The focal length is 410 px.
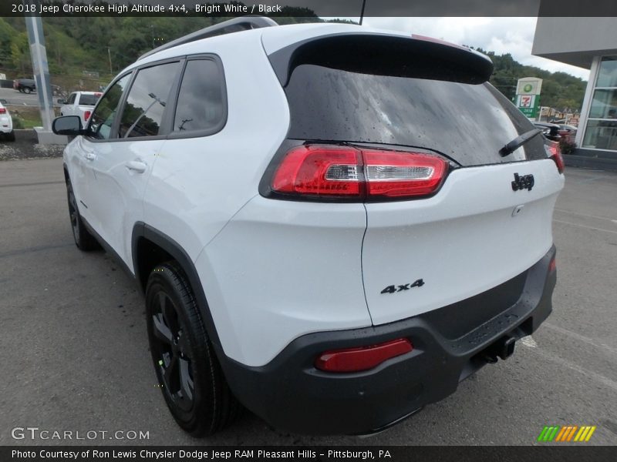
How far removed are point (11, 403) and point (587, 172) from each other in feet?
53.0

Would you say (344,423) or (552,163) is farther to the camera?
(552,163)

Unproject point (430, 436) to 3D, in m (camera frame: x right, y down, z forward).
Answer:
(0.61, 1.02, 2.02)

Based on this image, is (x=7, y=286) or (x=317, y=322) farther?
(x=7, y=286)

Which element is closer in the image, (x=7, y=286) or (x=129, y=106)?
(x=129, y=106)

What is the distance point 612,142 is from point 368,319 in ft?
61.4

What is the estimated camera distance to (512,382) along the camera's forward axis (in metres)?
2.43

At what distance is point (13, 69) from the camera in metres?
62.6

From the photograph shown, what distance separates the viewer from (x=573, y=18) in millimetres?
15312

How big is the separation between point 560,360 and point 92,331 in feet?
10.5

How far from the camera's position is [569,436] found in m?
2.05

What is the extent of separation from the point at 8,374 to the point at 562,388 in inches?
129

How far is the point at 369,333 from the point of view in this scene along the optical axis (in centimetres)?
133

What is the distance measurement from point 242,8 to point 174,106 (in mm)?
10116

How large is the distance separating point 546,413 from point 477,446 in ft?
1.70

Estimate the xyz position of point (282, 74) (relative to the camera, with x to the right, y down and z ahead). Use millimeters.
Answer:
(-94, -571, 1478)

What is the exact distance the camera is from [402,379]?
1400 millimetres

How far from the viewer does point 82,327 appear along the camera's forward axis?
293 centimetres

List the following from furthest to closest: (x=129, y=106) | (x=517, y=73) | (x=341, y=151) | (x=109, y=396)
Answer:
(x=517, y=73) > (x=129, y=106) > (x=109, y=396) > (x=341, y=151)

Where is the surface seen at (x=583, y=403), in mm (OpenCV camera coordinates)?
(1534, 966, 2266)

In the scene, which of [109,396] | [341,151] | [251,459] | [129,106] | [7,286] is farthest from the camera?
[7,286]

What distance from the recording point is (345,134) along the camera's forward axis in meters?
1.37

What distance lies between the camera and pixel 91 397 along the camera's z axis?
7.32 feet
